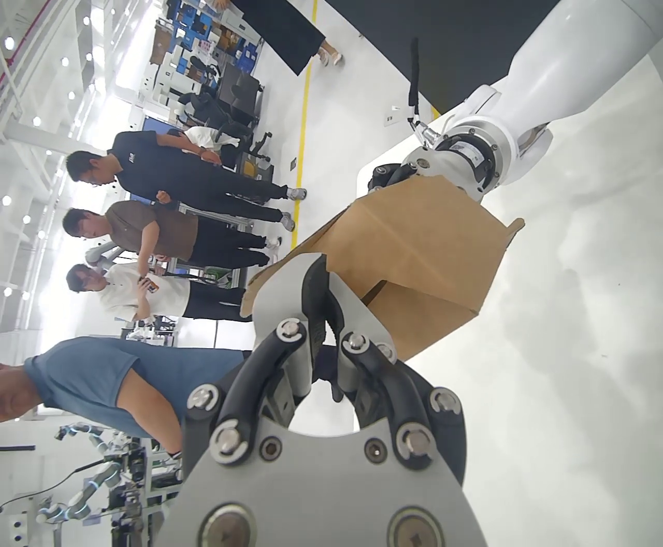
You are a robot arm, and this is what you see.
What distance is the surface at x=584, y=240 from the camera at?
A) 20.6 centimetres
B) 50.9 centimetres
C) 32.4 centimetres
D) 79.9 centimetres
C) 32.4 centimetres
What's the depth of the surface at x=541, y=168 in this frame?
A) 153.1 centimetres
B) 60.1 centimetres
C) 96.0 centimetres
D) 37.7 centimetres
D) 37.7 centimetres
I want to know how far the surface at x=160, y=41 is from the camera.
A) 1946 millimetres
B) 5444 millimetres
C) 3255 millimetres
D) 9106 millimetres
B) 5444 millimetres
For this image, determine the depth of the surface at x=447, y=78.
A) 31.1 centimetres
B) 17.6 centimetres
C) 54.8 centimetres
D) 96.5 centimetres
D) 96.5 centimetres
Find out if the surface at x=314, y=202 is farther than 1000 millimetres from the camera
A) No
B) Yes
B) Yes
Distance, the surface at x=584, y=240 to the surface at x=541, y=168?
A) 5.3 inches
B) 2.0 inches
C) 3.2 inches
A) 5.3 inches
